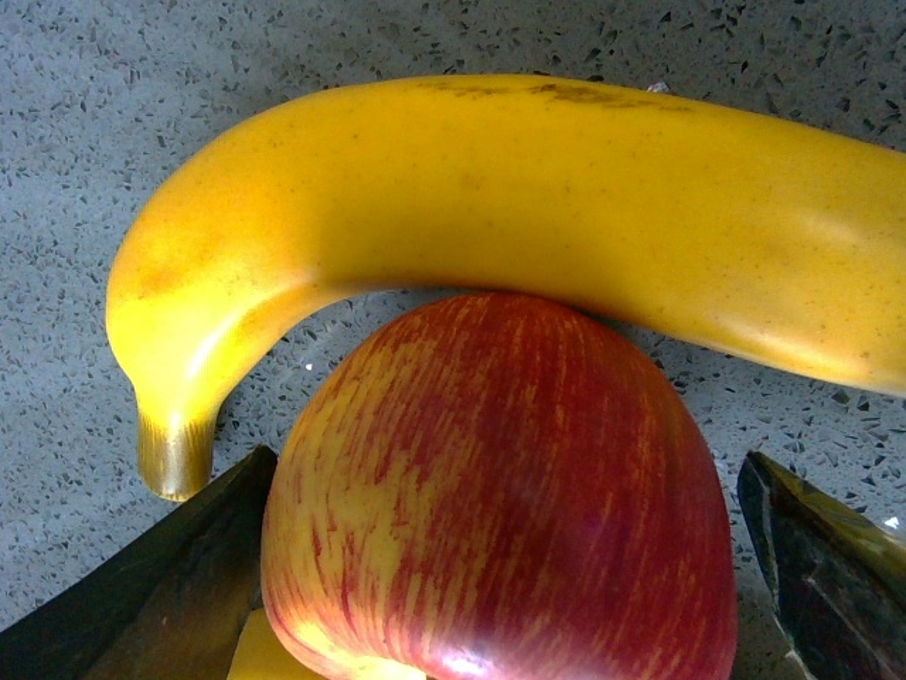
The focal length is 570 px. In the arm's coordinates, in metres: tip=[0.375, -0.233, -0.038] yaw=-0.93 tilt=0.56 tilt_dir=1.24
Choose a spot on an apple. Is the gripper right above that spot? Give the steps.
Apple: pixel (496, 502)
Where the gripper would land: (501, 467)
Error right in the image ≈ 0.008 m
Error up in the image ≈ 0.008 m, after correcting for the viewing angle (in raw pixels, the point is below the landing spot)
Image right, in the arm's axes = (cos(yaw), sin(yaw)) = (cos(-0.93), sin(-0.93)) = (0.598, -0.802)
Image up, in the arm's axes = (-sin(yaw), cos(yaw)) = (0.802, 0.598)
Move = error right * image right + error up * image up = 0.008 * (0.598, -0.802) + 0.008 * (0.802, 0.598) = (0.011, -0.002) m
Goal = tip + move = (0.375, -0.233) + (0.011, -0.002) = (0.386, -0.235) m
Length of the move = sqrt(0.011^2 + (-0.002)^2) = 0.011 m
Lined up (within 0.02 m)? 0.011 < 0.02, so yes
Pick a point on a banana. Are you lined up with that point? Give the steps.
Banana: pixel (743, 234)
Where the gripper would land: (501, 467)
Error right in the image ≈ 0.036 m
Error up in the image ≈ 0.040 m
Image right, in the arm's axes = (cos(yaw), sin(yaw)) = (cos(-0.93), sin(-0.93)) = (0.598, -0.802)
Image up, in the arm's axes = (-sin(yaw), cos(yaw)) = (0.802, 0.598)
Move = error right * image right + error up * image up = 0.036 * (0.598, -0.802) + 0.040 * (0.802, 0.598) = (0.054, -0.005) m
Goal = tip + move = (0.375, -0.233) + (0.054, -0.005) = (0.429, -0.238) m
Length of the move = sqrt(0.054^2 + (-0.005)^2) = 0.054 m
Lined up (within 0.02 m)? 0.054 >= 0.02, so no
